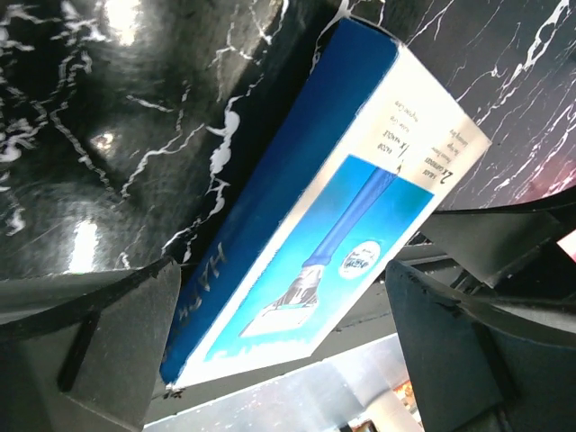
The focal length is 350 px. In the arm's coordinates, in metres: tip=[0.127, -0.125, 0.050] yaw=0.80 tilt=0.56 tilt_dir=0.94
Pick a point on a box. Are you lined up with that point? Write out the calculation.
Box: pixel (373, 144)
Spot straight below the gripper: (273, 250)
Gap right in the image ≈ 0.045 m
Gap up in the image ≈ 0.041 m
Image right, in the arm's axes = (cos(yaw), sin(yaw)) = (cos(0.80), sin(0.80)) = (0.697, 0.717)
Image up, in the arm's axes = (-sin(yaw), cos(yaw)) = (-0.717, 0.697)
Move = gap right × image right + gap up × image up = 0.045 × (0.697, 0.717) + 0.041 × (-0.717, 0.697) = (0.002, 0.061) m
Target = tip + move = (0.127, -0.125) + (0.002, 0.061) = (0.129, -0.064) m
Length of the move = √(0.002² + 0.061²) = 0.061 m
Lined up (within 0.02 m)? 0.061 ≥ 0.02, so no
